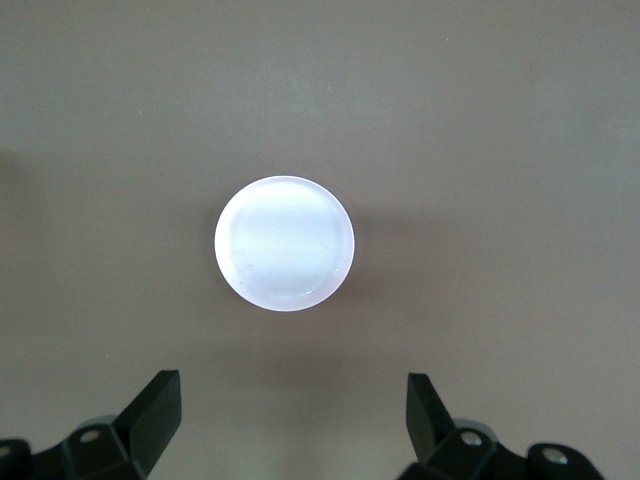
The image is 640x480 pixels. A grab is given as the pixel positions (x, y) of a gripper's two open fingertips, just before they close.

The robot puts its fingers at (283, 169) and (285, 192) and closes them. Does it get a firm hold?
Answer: Yes

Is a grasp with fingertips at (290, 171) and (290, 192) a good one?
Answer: Yes

